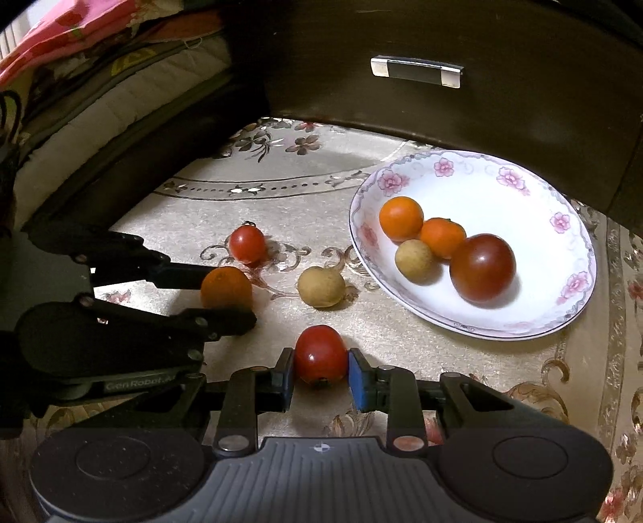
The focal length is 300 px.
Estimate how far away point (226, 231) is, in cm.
25.2
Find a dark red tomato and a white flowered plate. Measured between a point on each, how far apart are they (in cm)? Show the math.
Dark red tomato: at (320, 349), depth ≈ 12.9 cm
White flowered plate: at (485, 193), depth ≈ 21.9 cm
Difference across the image ≈ 17.5 cm
Depth difference = 21.9 - 12.9 = 9.0 cm
Distance = √(difference across the image² + depth difference²) = √(17.5² + 9.0²) = 19.7 cm
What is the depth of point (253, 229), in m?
0.214
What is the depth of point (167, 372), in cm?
11.2
